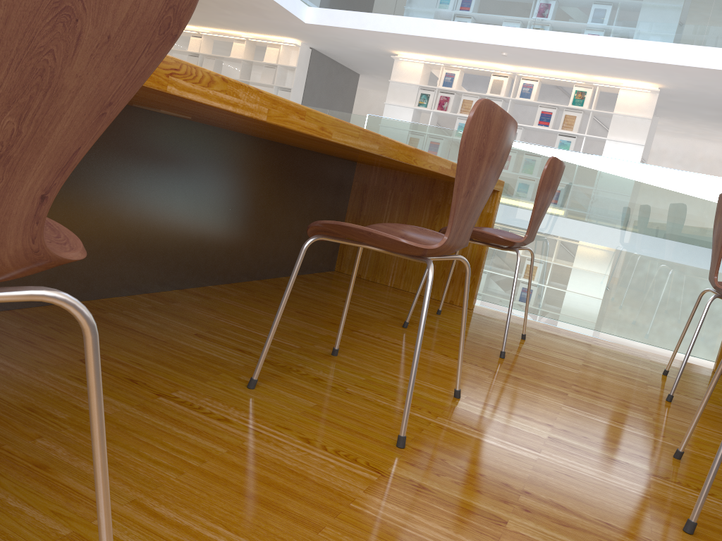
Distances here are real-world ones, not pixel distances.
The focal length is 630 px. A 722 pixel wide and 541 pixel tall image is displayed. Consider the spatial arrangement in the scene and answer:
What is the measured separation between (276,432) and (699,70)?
717 cm

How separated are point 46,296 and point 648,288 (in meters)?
2.71

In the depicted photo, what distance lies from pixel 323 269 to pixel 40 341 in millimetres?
1757

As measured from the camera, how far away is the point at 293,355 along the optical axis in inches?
65.6

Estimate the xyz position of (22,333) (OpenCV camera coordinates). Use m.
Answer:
(-0.76, 0.14, 1.41)

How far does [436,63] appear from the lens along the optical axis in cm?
891

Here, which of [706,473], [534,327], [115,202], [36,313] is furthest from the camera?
[534,327]

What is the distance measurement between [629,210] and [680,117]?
8.03m

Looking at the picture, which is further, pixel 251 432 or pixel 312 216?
pixel 312 216

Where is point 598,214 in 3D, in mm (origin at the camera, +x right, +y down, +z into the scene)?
(1061, -251, 2797)

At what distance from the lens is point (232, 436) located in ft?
3.69

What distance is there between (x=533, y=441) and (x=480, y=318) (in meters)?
1.33

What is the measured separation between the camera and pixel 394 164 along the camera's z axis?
2036 mm

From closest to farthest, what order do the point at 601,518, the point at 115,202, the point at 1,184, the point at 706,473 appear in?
the point at 1,184 → the point at 601,518 → the point at 706,473 → the point at 115,202

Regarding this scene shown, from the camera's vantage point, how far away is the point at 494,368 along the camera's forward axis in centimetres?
196

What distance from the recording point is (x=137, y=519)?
83 cm

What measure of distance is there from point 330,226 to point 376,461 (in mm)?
481

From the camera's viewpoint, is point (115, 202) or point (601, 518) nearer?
point (601, 518)

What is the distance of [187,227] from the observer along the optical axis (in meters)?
2.07

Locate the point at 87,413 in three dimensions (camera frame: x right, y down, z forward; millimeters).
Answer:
(-480, 251, 1098)

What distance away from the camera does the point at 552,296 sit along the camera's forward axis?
289 cm

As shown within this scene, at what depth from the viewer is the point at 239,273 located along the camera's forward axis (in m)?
2.41

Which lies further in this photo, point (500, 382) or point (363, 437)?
point (500, 382)
